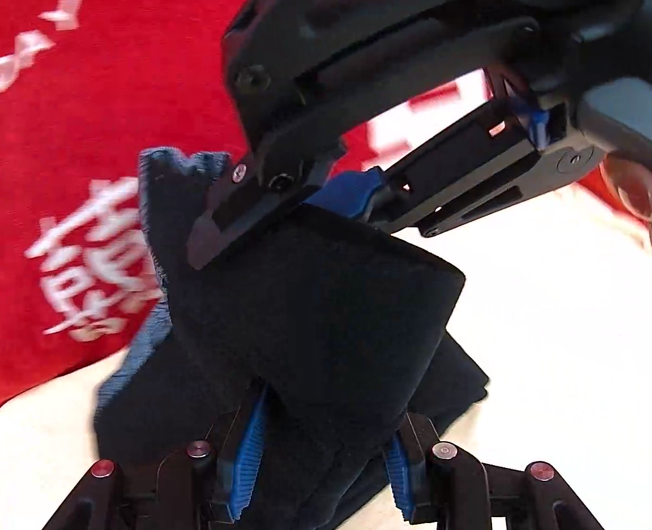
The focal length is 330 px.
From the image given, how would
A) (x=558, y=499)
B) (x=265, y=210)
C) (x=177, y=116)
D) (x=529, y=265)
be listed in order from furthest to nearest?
(x=529, y=265) → (x=177, y=116) → (x=265, y=210) → (x=558, y=499)

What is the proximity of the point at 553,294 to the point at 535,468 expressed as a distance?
0.246 metres

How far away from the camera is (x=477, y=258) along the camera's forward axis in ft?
0.960

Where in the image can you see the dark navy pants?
[323, 311]

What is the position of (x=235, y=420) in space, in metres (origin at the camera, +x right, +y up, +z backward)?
(-0.028, -0.047, -0.092)

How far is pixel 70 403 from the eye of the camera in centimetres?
27.5

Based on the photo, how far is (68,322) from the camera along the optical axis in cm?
26.0

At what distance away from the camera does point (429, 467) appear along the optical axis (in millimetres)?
73

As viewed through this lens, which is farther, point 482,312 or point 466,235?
point 466,235

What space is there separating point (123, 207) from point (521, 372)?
34.7 centimetres

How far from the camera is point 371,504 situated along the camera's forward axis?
182 millimetres

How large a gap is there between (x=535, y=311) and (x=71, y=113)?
0.426 metres

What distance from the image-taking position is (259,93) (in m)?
0.063

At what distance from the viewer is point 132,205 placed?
237 mm

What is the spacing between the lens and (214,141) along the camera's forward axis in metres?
0.244

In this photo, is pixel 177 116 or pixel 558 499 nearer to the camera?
pixel 558 499

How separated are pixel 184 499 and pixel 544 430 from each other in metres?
0.243

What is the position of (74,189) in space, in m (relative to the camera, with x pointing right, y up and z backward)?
(-0.214, 0.071, -0.219)
